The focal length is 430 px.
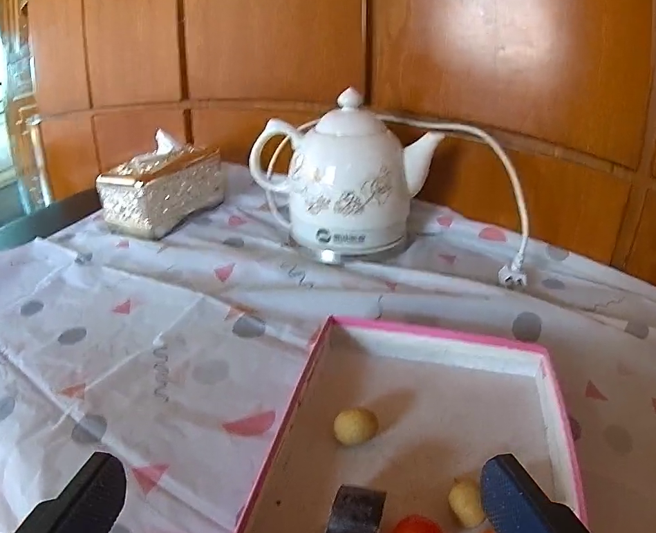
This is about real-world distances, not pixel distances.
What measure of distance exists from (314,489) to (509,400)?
0.167 meters

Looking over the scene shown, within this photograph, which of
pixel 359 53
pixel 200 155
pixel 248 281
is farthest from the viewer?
pixel 200 155

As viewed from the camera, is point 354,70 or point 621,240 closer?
point 621,240

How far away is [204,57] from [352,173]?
444mm

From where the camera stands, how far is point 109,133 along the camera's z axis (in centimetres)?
91.9

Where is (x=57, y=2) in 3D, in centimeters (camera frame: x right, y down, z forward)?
(-70.6, -76.6, 82.5)

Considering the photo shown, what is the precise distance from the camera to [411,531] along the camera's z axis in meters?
0.183

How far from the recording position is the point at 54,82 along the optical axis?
974 millimetres

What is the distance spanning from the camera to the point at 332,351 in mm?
344

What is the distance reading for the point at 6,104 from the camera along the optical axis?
6.310 ft

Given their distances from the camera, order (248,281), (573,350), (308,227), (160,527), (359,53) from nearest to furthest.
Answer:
(160,527) < (573,350) < (248,281) < (308,227) < (359,53)

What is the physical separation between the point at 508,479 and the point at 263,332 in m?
0.308

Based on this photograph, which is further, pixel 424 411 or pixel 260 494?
pixel 424 411

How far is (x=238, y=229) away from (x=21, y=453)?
0.410 meters

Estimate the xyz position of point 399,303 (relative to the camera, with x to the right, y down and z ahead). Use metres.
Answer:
(0.067, 0.034, 0.397)

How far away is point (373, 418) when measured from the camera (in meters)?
0.260

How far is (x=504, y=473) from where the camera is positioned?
3.62 inches

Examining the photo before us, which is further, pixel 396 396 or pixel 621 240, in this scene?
pixel 621 240

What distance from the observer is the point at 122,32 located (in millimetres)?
757

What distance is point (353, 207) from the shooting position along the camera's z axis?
1.534 feet

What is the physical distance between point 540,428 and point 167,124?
2.727 feet

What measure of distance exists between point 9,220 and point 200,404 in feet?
10.075

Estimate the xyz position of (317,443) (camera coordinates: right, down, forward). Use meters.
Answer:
(-0.006, 0.116, 0.263)
